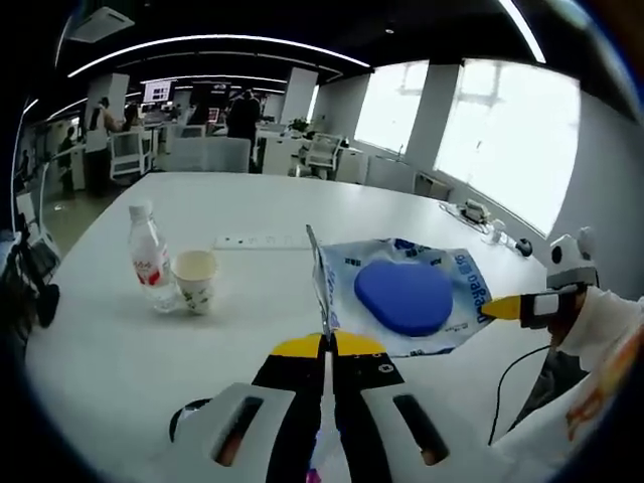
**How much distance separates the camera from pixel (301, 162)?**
3.26 meters.

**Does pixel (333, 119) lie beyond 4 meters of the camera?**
Yep.

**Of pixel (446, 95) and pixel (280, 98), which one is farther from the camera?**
Pixel (280, 98).

